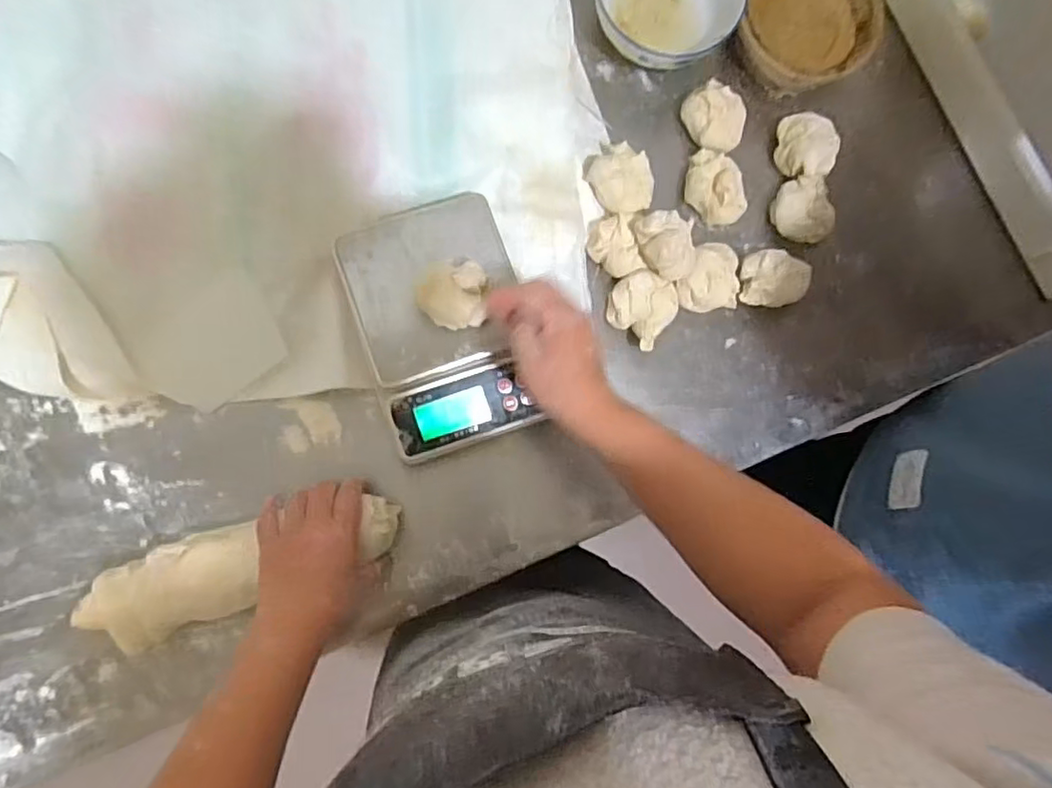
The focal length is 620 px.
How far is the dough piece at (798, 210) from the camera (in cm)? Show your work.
Opposite edges: (802, 176), (803, 244)
True size ≈ 6.7 cm
Size in the image = √((803 - 802)² + (244 - 176)²) = 68 px
Depth = focal length · true size / size in the image = 620 · 6.7 / 68 = 61.1 cm
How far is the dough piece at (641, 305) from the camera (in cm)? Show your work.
Opposite edges: (658, 276), (618, 329)
True size ≈ 6.3 cm
Size in the image = √((658 - 618)² + (329 - 276)²) = 66 px
Depth = focal length · true size / size in the image = 620 · 6.3 / 66 = 59.2 cm
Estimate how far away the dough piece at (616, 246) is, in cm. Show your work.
Opposite edges: (605, 216), (621, 277)
True size ≈ 6.1 cm
Size in the image = √((621 - 605)² + (277 - 216)²) = 63 px
Depth = focal length · true size / size in the image = 620 · 6.1 / 63 = 60.0 cm
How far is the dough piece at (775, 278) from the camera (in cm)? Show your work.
Opposite edges: (738, 278), (811, 278)
True size ≈ 7.1 cm
Size in the image = 811 - 738 = 73 px
Depth = focal length · true size / size in the image = 620 · 7.1 / 73 = 60.3 cm
